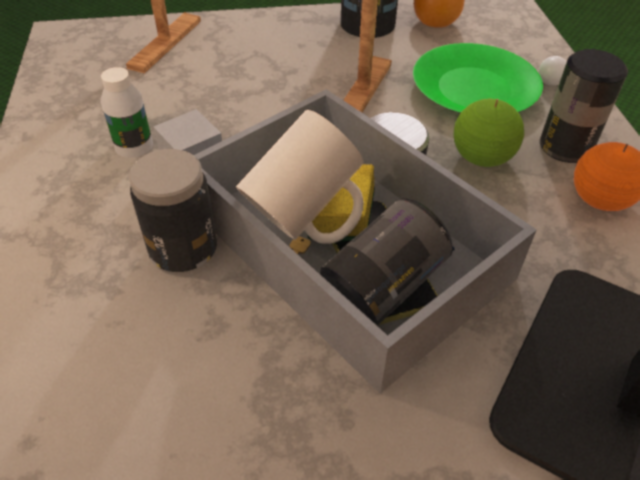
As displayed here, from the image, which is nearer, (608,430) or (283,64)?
(608,430)

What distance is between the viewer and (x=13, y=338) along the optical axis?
0.585m

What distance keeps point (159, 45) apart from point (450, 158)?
1.520ft

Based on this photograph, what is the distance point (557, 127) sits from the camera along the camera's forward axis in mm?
737

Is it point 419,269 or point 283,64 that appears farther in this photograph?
point 283,64

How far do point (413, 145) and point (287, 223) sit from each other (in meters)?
0.233

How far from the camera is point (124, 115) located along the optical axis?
2.347 feet

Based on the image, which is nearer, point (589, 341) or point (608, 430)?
point (608, 430)

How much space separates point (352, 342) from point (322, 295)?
49 mm

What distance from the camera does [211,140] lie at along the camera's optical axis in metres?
0.703

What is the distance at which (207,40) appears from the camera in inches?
37.24

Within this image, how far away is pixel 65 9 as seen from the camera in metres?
2.768

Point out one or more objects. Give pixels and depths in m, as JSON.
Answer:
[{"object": "plate", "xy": [476, 76], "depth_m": 0.881}, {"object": "mug", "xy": [305, 178], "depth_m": 0.566}]

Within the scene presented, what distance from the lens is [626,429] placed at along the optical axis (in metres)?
0.520

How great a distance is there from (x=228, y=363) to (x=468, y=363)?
222 millimetres

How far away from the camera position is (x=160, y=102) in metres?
0.838

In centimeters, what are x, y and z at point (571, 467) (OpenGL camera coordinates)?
(20.2, -18.3, -49.8)

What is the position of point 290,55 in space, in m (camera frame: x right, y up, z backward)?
(-0.044, 0.275, -0.920)
